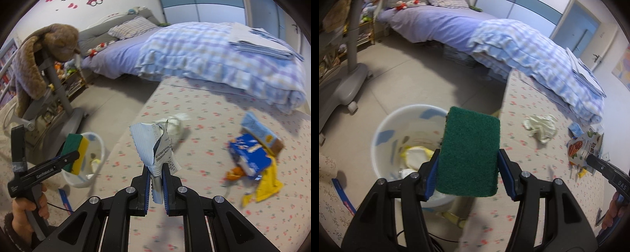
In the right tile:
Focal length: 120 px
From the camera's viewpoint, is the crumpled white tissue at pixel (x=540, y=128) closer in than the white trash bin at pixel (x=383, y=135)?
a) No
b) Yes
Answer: a)
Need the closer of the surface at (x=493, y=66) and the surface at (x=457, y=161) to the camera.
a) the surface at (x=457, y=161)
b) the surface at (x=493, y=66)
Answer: a)
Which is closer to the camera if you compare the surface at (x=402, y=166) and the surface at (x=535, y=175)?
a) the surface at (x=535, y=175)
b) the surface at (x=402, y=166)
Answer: a)
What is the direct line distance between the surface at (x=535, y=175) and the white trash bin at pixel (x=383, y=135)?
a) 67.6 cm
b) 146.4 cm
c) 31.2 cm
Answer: c)
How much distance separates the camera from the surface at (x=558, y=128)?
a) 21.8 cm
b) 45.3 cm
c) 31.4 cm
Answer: c)
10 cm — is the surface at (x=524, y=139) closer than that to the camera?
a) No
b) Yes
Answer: a)
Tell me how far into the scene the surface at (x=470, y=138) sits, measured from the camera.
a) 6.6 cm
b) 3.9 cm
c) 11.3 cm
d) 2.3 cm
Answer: c)
